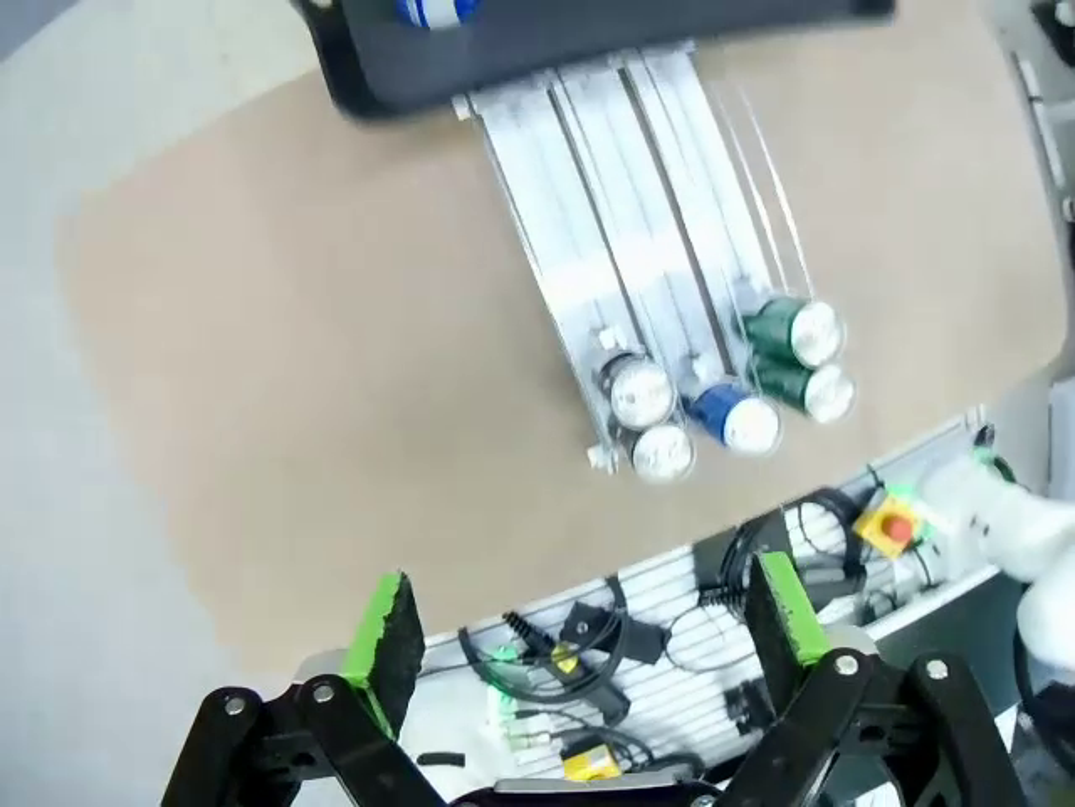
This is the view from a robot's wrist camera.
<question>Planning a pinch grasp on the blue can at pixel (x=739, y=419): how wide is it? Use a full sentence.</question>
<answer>The physical width of the blue can at pixel (x=739, y=419) comes out to 4.7 cm.</answer>
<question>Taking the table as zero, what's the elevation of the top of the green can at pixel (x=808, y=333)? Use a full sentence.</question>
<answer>Measured up from the table, the highest point of the green can at pixel (x=808, y=333) is at 14.2 cm.</answer>
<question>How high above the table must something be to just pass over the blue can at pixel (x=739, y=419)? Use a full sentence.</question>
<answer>The top of the blue can at pixel (x=739, y=419) is 14.1 cm above the table.</answer>
